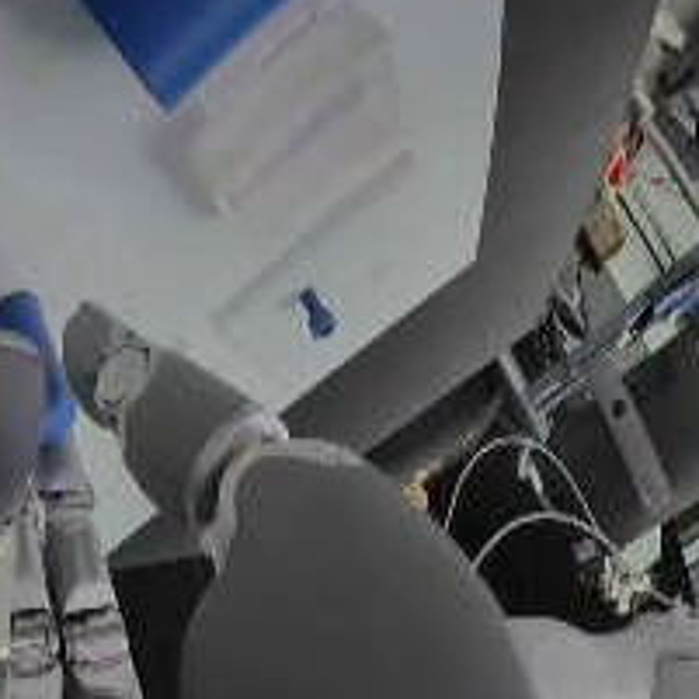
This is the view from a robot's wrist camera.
Find the real distance, not the image one, between the spot at column 203, row 328 and the spot at column 332, row 363. 0.150 m
What's the range from the camera to the spot at column 293, row 137? The depth is 0.170 m.
Not the pixel distance, the real one: how far is the spot at column 172, row 99 from the spot at column 318, row 398? roughly 0.333 m
Which is further into the scene, the spot at column 332, row 363 or the spot at column 172, row 99? The spot at column 332, row 363 is deeper.
Which of the spot at column 318, row 398 and the spot at column 446, row 446 is the camera farther from? The spot at column 446, row 446 is farther.
What distance is the spot at column 384, row 147 from the camera at? About 0.206 m.
How far off is the spot at column 203, row 328 from whoever took this picture? Its depth is about 0.219 m.
Distance, the spot at column 293, row 137 to the spot at column 446, row 446? Roughly 1.412 m in a straight line.
